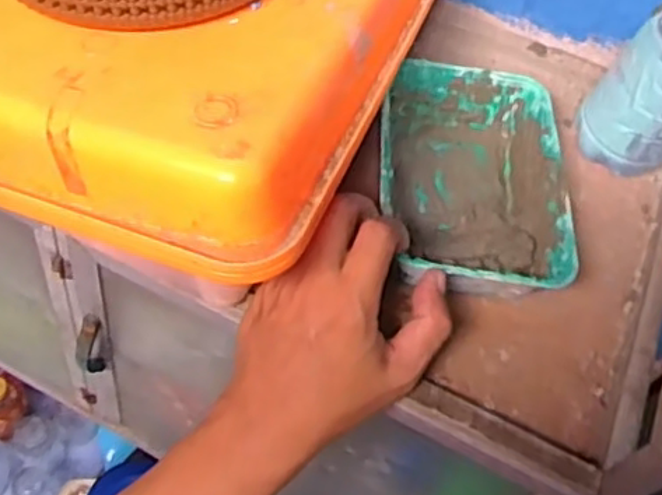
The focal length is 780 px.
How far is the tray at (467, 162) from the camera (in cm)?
51.0
